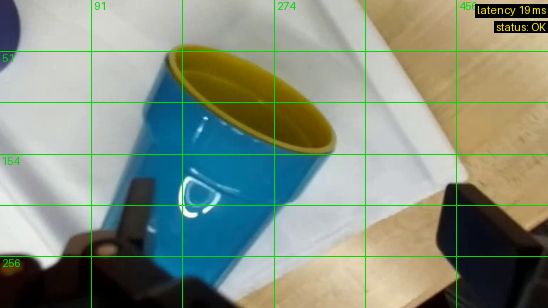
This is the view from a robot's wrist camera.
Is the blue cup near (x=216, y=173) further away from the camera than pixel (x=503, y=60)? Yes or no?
No
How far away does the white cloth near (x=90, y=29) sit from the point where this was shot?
0.291 m
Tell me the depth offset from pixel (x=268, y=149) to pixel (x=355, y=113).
0.085 m
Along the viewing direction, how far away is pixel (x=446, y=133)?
0.285 m
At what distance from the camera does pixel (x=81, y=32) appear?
0.292 m
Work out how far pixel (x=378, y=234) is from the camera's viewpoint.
0.308 m
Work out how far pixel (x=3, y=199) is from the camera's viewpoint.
0.326 m
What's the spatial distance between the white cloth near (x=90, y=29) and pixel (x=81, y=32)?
0.006 m
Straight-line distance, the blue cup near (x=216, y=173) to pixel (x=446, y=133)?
0.138 m
